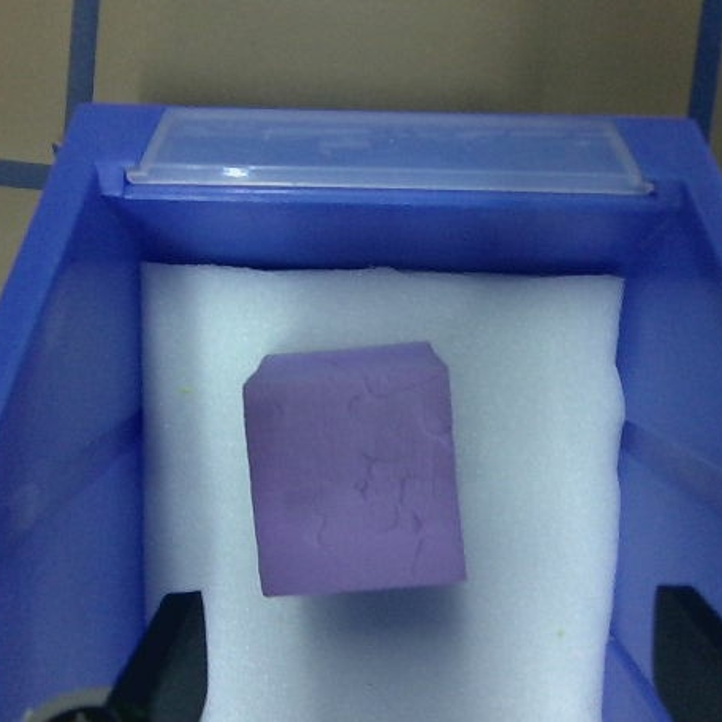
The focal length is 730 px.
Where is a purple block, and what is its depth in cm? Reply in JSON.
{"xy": [350, 444], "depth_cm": 19.6}
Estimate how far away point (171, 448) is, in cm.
25.0
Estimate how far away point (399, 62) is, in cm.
27.7
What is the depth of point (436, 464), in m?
0.197
